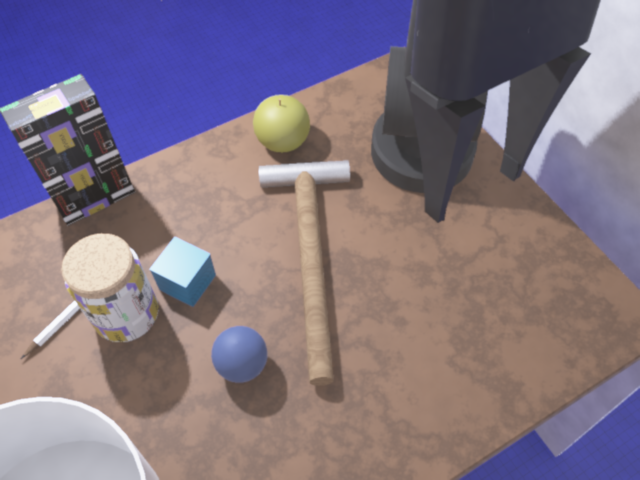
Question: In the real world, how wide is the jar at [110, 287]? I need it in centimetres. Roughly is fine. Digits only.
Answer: 7

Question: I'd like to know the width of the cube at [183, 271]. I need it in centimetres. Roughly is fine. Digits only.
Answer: 6

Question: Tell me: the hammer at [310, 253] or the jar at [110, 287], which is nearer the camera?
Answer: jar

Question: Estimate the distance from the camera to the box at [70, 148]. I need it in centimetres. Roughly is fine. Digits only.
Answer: 70

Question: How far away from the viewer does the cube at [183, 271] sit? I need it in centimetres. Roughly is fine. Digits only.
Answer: 70

